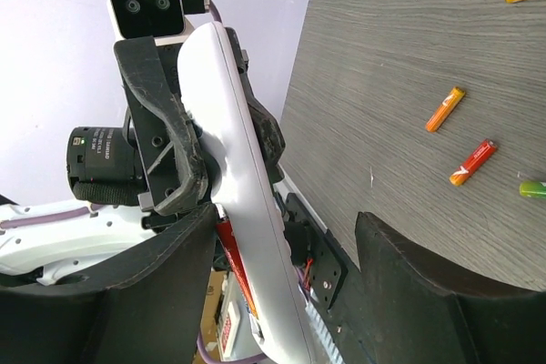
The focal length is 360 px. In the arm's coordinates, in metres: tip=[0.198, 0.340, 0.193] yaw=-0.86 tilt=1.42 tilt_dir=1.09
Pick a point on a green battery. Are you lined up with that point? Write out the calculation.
Green battery: at (534, 189)
Where the gripper would land if it went straight down: (285, 216)
Error right in the image ≈ 0.000 m
Error up in the image ≈ 0.029 m
Image right, in the arm's axes = (cos(yaw), sin(yaw)) = (cos(-0.86), sin(-0.86)) = (0.652, -0.758)
Image up, in the arm's axes = (-sin(yaw), cos(yaw)) = (0.758, 0.652)
Move = error right * image right + error up * image up = 0.000 * (0.652, -0.758) + 0.029 * (0.758, 0.652) = (0.022, 0.019) m
Target = tip + move = (0.198, 0.340) + (0.022, 0.019) = (0.220, 0.359) m
Distance to move = sqrt(0.022^2 + 0.019^2) = 0.029 m
Lined up (within 0.02 m)? 0.029 >= 0.02, so no
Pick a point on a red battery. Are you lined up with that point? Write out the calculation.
Red battery: at (484, 151)
Where the gripper would land if it went straight down: (285, 216)
Error right in the image ≈ -0.030 m, after correcting for the viewing angle (in raw pixels, the point is right of the landing spot)
Error up in the image ≈ 0.064 m
Image right, in the arm's axes = (cos(yaw), sin(yaw)) = (cos(-0.86), sin(-0.86)) = (0.652, -0.758)
Image up, in the arm's axes = (-sin(yaw), cos(yaw)) = (0.758, 0.652)
Move = error right * image right + error up * image up = -0.030 * (0.652, -0.758) + 0.064 * (0.758, 0.652) = (0.029, 0.064) m
Target = tip + move = (0.198, 0.340) + (0.029, 0.064) = (0.227, 0.404) m
Distance to move = sqrt(0.029^2 + 0.064^2) = 0.070 m
Lined up (within 0.02 m)? 0.070 >= 0.02, so no
